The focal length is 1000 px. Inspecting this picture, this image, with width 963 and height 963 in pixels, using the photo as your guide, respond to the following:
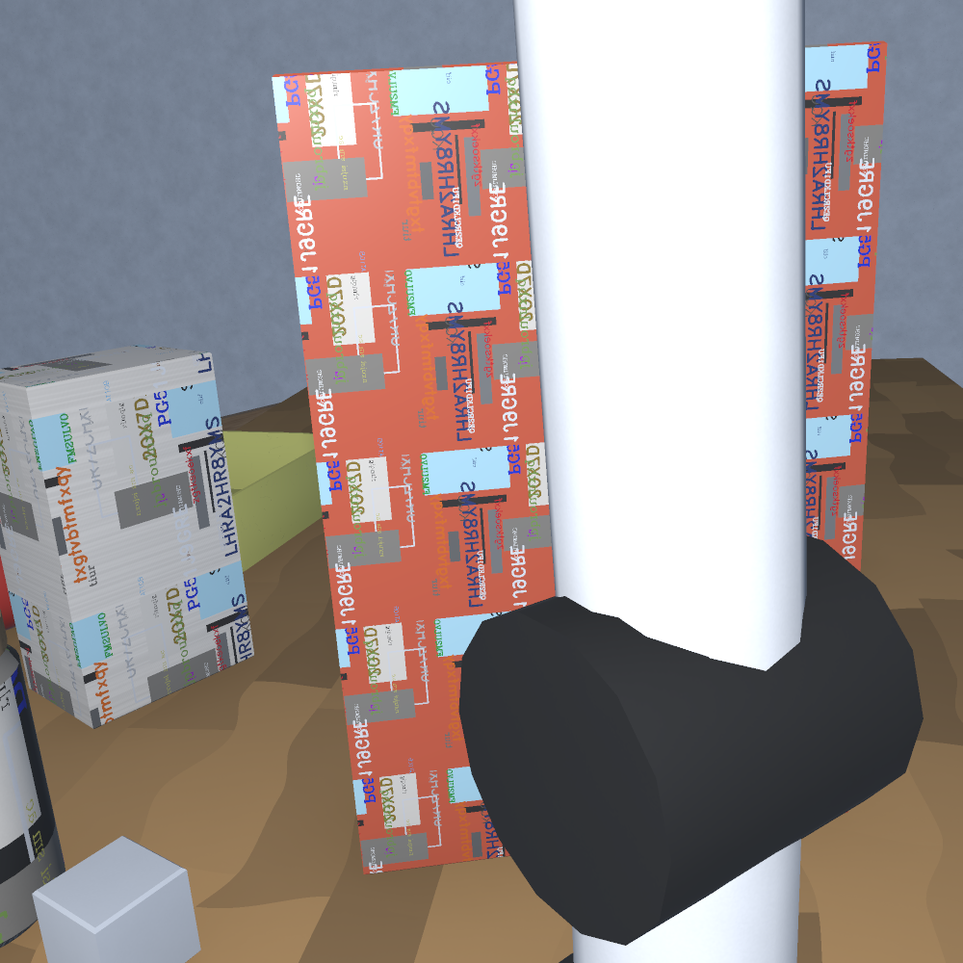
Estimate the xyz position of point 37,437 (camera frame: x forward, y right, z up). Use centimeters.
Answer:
(44.3, -19.7, 1.9)

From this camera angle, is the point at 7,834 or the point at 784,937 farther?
the point at 7,834

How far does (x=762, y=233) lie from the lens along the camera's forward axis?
0.172m

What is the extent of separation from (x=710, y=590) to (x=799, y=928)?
20.4cm

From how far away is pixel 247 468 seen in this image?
0.848 meters

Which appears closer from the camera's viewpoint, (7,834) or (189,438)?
(7,834)

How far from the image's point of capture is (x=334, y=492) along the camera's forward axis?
0.327 meters

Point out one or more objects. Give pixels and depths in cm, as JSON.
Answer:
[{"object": "box", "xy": [118, 528], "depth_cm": 47.9}]

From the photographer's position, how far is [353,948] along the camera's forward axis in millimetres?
336

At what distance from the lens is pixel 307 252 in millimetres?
305

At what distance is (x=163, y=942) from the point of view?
32.4 centimetres

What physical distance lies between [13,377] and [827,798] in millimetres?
406

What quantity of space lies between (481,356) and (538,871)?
0.163 meters

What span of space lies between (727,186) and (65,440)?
1.206 feet

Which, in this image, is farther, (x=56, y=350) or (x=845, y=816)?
(x=56, y=350)

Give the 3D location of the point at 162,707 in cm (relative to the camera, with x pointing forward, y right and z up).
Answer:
(50.3, -16.1, -11.4)

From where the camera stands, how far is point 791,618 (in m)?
0.196

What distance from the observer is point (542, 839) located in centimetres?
21.0
